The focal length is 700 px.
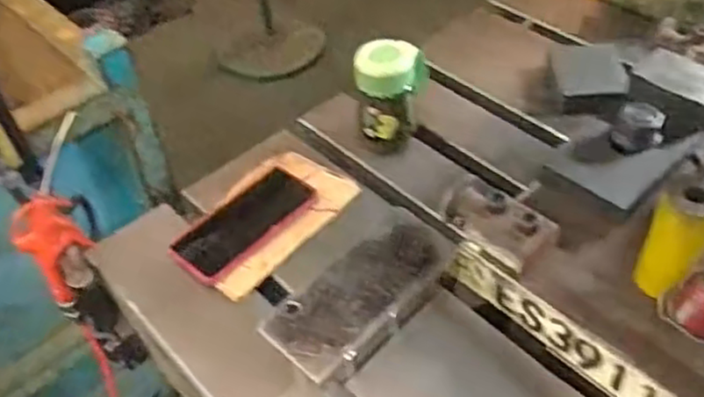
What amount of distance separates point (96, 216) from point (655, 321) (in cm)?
83.8

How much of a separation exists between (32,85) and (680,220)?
1348 millimetres

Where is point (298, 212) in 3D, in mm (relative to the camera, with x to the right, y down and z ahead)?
(-58, 15, 760)

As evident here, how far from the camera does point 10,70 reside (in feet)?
4.594

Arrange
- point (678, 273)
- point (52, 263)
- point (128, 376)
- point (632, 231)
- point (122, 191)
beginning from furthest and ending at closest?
point (128, 376) > point (122, 191) > point (52, 263) > point (632, 231) > point (678, 273)

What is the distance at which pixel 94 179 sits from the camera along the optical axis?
1046 millimetres

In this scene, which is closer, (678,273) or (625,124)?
(678,273)

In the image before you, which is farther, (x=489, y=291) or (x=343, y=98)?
(x=343, y=98)

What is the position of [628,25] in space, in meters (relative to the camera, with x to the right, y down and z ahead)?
(0.424, -0.265, 1.064)

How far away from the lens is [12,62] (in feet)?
4.566

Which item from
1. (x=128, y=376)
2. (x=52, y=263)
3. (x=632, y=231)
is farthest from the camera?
(x=128, y=376)

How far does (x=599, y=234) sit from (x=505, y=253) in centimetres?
8.1

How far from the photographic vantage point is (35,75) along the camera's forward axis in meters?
1.419

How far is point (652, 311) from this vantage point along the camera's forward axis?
525mm

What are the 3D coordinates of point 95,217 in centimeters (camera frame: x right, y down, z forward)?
(-39.8, 2.9, 107.8)

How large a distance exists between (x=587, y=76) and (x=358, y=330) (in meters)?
0.541

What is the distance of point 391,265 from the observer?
57.3 cm

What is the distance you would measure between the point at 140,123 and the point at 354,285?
0.596 metres

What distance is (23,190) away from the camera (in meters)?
0.814

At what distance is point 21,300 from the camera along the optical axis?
1.112 m

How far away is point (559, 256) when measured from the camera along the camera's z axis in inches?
22.02

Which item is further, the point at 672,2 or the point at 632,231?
the point at 672,2

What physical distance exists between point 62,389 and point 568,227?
1127 millimetres
